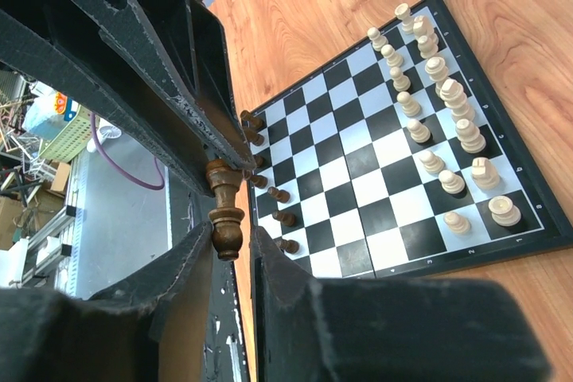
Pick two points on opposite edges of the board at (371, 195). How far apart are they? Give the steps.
Physical span ≈ 22.5 cm
Endpoints: (294, 240), (508, 117)
Span in pixels = √((508 - 294)² + (240 - 117)²) = 247 px
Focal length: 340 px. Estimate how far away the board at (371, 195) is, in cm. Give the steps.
Depth = focal length · physical span / span in pixels = 340 · 22.5 / 247 = 31.0 cm
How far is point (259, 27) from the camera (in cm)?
59.1
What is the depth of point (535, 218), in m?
0.246
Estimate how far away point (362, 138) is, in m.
0.364
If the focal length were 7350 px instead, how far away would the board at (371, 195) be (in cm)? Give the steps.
Depth = focal length · physical span / span in pixels = 7350 · 22.5 / 247 = 669.5 cm
